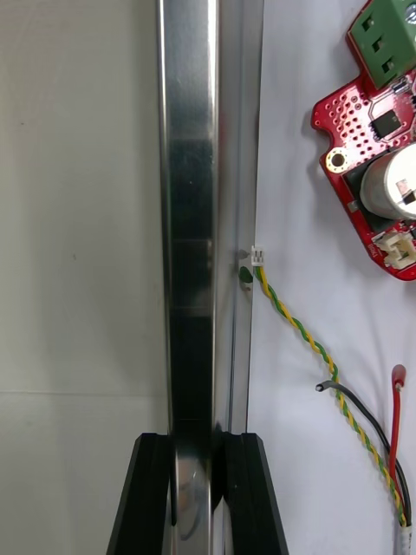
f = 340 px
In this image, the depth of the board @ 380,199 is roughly 7.2 cm.
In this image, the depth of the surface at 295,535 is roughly 13.3 cm.
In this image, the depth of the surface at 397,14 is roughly 6.7 cm.
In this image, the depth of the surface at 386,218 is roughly 8.2 cm.
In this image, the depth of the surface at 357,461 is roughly 12.1 cm.
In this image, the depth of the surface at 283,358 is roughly 10.8 cm.
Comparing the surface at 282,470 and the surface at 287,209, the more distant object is the surface at 282,470.
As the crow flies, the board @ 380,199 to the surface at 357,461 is 9.7 cm.
